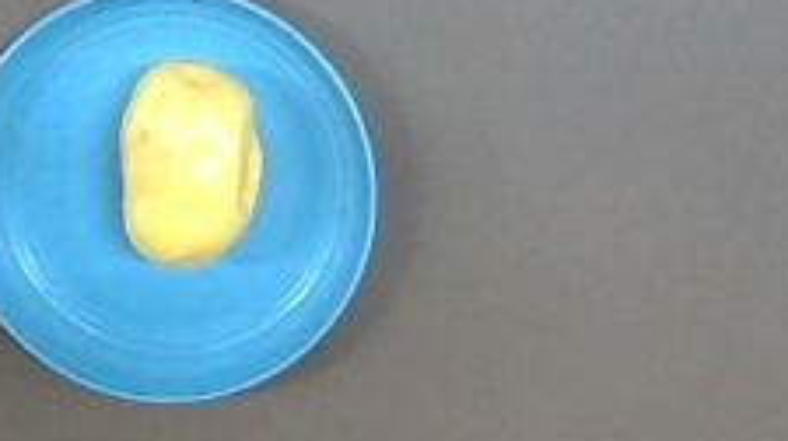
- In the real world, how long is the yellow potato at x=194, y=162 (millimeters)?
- 90 mm.
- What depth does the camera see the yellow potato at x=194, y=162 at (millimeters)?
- 602 mm.
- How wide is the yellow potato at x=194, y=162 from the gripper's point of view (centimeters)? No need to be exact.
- 6 cm.
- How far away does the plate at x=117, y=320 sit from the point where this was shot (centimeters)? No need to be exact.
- 65 cm.
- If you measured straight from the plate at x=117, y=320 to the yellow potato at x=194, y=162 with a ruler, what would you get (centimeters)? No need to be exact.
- 10 cm.
